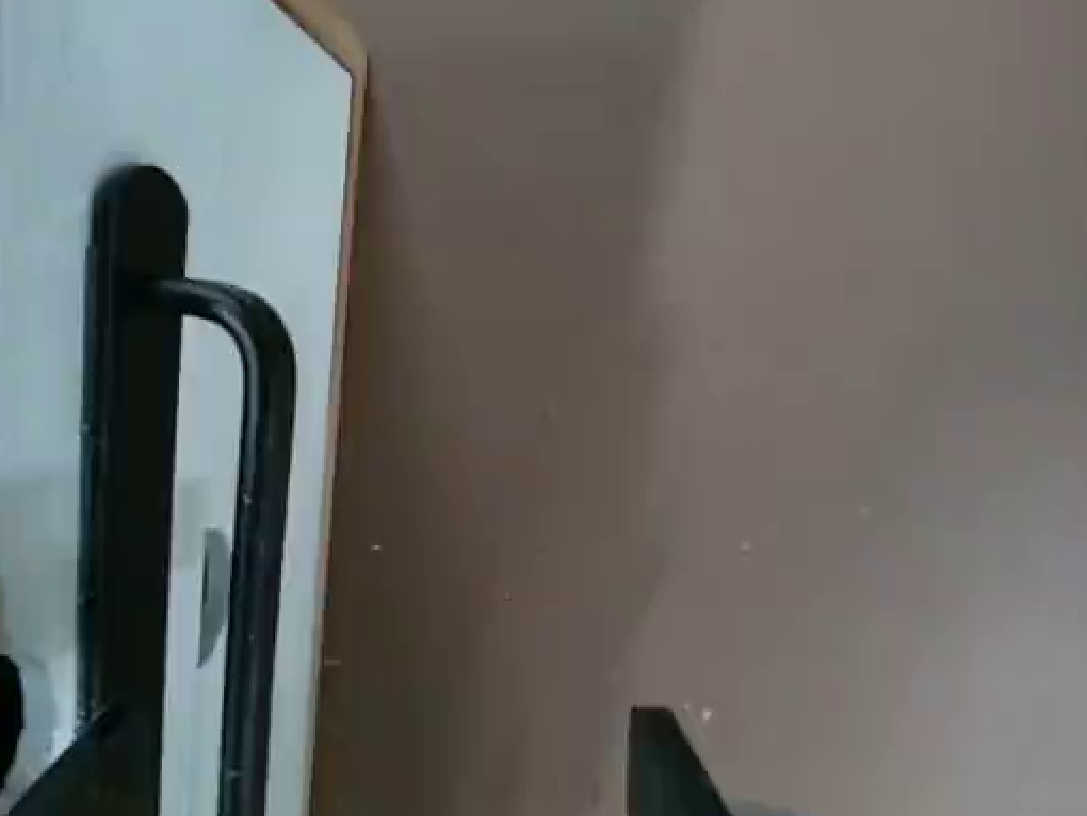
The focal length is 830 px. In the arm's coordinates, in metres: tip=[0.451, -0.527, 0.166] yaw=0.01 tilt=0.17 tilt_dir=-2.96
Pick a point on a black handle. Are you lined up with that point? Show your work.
Black handle: at (263, 567)
Going straight down, the gripper lands at: (495, 520)
Offset right in the image ~ -0.026 m
Offset up in the image ~ 0.028 m, ignoring height (the point only appears below the landing spot because of the viewpoint)
Image right, in the arm's axes = (cos(yaw), sin(yaw)) = (cos(0.01), sin(0.01)) = (1.000, 0.010)
Image up, in the arm's axes = (-sin(yaw), cos(yaw)) = (-0.010, 1.000)
Move = offset right * image right + offset up * image up = -0.026 * (1.000, 0.010) + 0.028 * (-0.010, 1.000) = (-0.026, 0.028) m
New position = tip + move = (0.451, -0.527) + (-0.026, 0.028) = (0.425, -0.499) m
Distance to move = sqrt((-0.026)**2 + 0.028**2) = 0.038 m
Lined up (within 0.02 m)? 0.038 >= 0.02, so no
